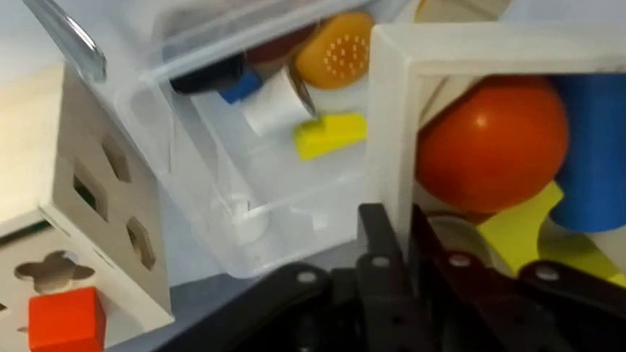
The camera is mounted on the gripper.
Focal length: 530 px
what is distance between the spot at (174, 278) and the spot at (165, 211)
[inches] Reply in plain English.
The distance from the spot at (174, 278) to the spot at (165, 211) is 4.4 in.
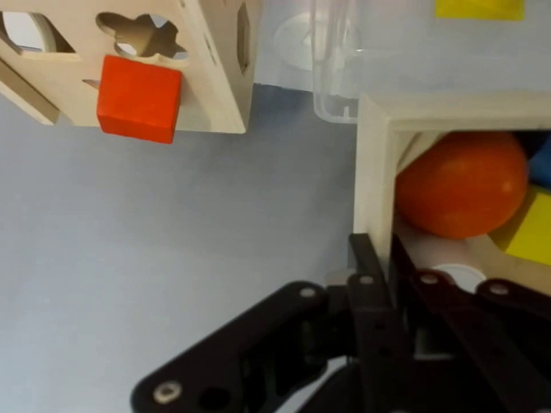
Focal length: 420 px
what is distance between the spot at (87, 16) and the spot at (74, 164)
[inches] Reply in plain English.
The distance from the spot at (87, 16) to the spot at (74, 164) is 9.8 in.
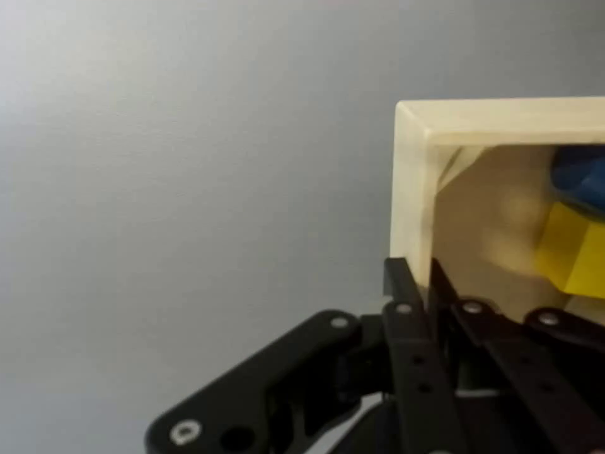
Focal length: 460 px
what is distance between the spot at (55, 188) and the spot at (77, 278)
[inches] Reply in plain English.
The distance from the spot at (55, 188) to the spot at (77, 278) is 3.2 in.
